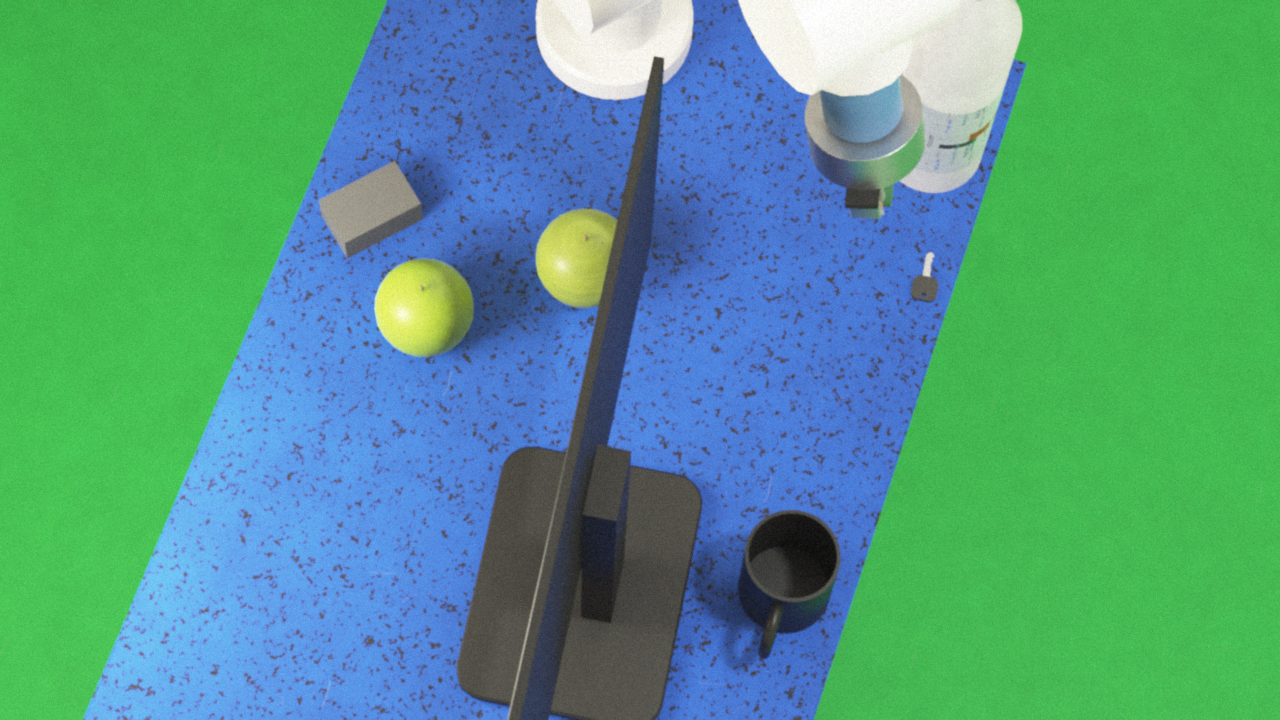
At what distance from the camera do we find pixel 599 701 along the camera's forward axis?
7.425 ft

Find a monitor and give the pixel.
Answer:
(587, 527)

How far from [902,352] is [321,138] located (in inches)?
38.86

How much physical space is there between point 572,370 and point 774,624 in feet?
0.99

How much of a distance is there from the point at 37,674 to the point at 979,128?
3.926 feet

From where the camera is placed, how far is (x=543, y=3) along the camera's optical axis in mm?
2462

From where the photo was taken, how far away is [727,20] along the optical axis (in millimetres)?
2500

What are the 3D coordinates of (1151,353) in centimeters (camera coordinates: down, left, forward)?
(-0.7, -56.1, 308.2)

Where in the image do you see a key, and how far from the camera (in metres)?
(925, 283), 2.409 metres

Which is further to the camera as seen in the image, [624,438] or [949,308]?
[949,308]

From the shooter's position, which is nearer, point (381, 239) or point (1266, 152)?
point (381, 239)

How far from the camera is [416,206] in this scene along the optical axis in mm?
2392

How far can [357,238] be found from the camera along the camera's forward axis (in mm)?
2383

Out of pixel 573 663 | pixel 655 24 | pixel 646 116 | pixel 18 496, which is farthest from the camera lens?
pixel 18 496

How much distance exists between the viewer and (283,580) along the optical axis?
2.30 m

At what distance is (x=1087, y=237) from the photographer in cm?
313.0

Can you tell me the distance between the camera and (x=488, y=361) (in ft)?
7.80

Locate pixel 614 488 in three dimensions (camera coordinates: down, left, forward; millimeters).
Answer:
(93, 19, 2044)

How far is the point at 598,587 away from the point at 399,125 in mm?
493
